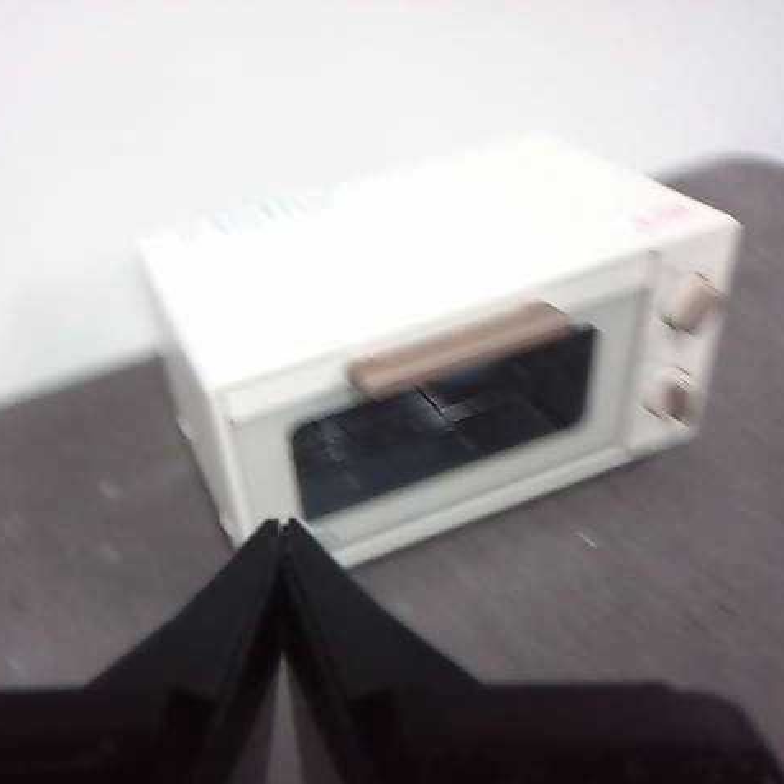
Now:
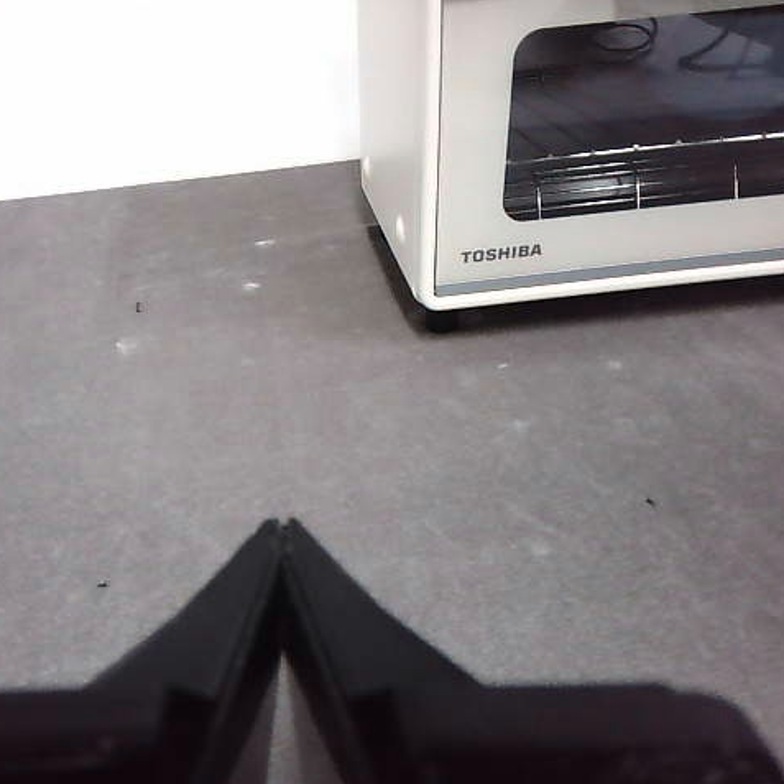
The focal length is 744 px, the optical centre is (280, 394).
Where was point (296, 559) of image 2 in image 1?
on the gripper
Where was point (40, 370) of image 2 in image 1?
out of view
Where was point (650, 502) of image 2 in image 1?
hidden
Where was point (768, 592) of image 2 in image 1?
out of view
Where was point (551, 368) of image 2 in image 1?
hidden
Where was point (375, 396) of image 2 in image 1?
hidden
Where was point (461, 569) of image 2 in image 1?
out of view
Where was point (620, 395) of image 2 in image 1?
hidden
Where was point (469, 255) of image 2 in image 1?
hidden
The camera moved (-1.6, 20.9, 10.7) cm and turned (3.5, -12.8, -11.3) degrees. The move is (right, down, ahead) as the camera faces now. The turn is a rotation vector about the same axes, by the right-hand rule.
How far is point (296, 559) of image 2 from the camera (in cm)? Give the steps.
Match in image 1: it moves with the camera, so can't triangulate
Estimated depth ≈ 11.2 cm
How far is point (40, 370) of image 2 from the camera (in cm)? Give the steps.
Match in image 1: out of view, so can't triangulate
Estimated depth ≈ 42.8 cm
